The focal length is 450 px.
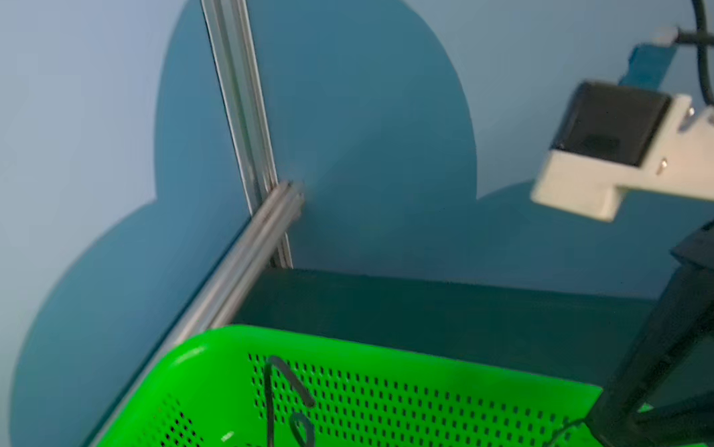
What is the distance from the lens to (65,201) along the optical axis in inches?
11.72

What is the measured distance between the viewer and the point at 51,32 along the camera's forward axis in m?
0.29

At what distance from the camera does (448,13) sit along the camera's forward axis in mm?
465

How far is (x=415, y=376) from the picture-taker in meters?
0.33

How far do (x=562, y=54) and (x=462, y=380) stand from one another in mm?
294

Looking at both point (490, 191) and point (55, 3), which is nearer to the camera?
point (55, 3)

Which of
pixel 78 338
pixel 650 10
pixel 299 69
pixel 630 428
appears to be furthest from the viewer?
pixel 299 69

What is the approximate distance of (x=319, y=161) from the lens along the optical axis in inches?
22.18

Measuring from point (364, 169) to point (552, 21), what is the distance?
0.688 ft

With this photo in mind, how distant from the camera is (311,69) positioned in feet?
1.68

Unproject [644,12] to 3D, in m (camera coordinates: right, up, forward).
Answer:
(0.218, 0.151, 0.442)

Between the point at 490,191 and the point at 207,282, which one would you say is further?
the point at 490,191

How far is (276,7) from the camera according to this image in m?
0.49

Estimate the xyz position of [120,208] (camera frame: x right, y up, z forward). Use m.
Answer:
(-0.199, 0.012, 0.351)

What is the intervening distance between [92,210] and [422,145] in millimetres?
344

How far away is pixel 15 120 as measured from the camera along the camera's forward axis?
0.26 meters

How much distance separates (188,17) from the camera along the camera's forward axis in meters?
0.43

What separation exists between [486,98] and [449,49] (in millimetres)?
57

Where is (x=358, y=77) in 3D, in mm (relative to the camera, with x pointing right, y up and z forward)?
(-5, 138, 506)

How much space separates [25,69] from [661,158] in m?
0.34

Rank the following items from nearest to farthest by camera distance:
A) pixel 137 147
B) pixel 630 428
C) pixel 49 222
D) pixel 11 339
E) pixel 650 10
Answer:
1. pixel 630 428
2. pixel 11 339
3. pixel 49 222
4. pixel 137 147
5. pixel 650 10

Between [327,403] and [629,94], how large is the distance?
0.888 ft

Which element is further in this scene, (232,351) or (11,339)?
(232,351)
